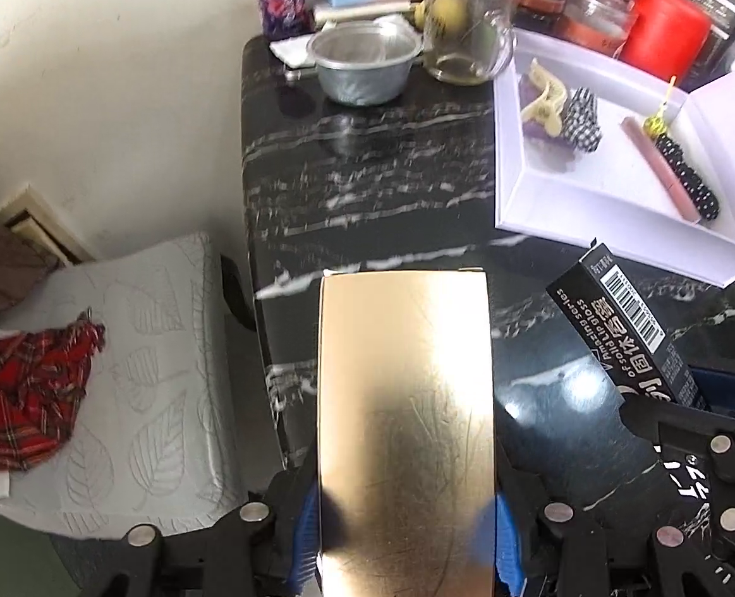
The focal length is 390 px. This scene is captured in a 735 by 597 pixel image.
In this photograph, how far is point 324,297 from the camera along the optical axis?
0.102 meters

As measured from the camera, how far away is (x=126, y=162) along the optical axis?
0.525m

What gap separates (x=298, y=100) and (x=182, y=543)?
35.3 cm

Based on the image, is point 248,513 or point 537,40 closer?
point 248,513

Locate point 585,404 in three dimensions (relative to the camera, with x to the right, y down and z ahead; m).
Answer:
(0.131, 0.062, 0.200)

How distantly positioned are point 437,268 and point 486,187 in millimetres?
82

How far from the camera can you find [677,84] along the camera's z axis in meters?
0.305

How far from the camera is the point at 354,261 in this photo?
0.247 m

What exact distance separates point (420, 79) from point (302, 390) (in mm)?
307

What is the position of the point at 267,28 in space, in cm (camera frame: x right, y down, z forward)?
(-13.0, -33.5, 38.3)

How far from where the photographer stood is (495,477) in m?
0.084

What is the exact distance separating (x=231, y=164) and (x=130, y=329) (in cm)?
31.6

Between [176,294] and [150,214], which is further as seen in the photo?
[150,214]

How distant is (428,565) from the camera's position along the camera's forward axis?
77mm

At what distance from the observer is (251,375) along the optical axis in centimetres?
96.0

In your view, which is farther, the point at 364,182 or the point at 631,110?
the point at 631,110

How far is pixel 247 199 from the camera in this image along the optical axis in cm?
27.9
